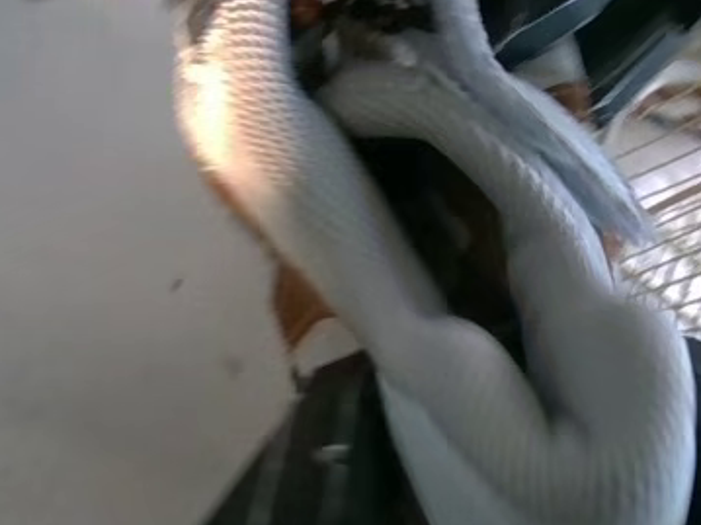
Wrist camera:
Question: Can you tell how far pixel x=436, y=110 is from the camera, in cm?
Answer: about 8.1 cm

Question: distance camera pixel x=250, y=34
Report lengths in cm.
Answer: about 8.7 cm

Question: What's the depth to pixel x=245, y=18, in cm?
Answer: about 8.8 cm

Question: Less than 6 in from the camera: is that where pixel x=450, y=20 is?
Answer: yes

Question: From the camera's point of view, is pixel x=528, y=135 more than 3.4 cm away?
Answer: yes

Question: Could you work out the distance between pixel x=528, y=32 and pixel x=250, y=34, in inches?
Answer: about 1.9 in

